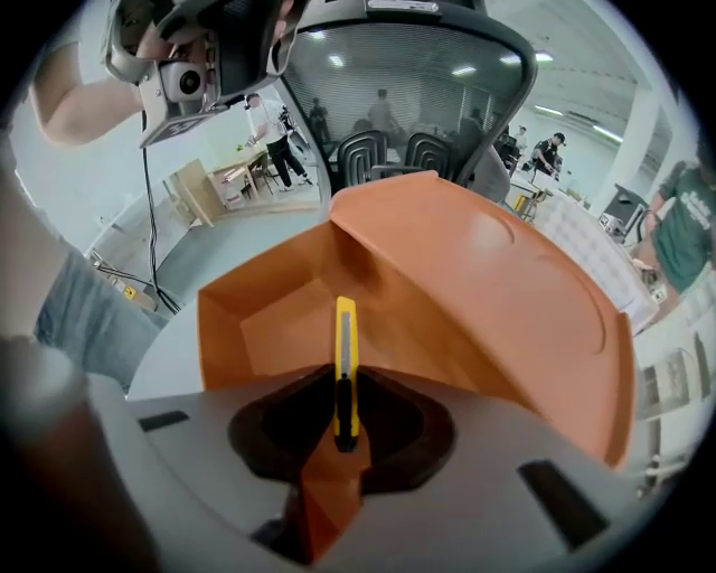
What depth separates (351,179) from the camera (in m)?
0.421

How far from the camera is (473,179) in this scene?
16.91 inches

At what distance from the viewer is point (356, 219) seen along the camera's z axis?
4.62 inches

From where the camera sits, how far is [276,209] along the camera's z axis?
2.058 m

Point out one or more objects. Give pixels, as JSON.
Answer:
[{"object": "yellow utility knife", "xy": [346, 358]}]

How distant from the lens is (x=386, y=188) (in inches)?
5.13

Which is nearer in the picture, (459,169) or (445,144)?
(445,144)

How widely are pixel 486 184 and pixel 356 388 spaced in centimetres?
66.5

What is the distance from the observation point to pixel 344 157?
371 millimetres

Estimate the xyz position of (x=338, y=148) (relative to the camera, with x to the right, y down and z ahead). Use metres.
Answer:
(-0.033, -0.343, 0.351)

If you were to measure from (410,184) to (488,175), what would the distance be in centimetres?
51.9

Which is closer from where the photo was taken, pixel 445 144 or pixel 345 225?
pixel 345 225

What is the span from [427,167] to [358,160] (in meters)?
0.179

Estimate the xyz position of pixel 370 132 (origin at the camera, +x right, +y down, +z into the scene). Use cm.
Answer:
(4.4, -35.0, 30.6)

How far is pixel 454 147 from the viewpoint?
0.291 meters

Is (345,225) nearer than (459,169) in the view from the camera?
Yes

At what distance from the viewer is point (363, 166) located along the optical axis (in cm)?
38.4

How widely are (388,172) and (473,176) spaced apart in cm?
35.3
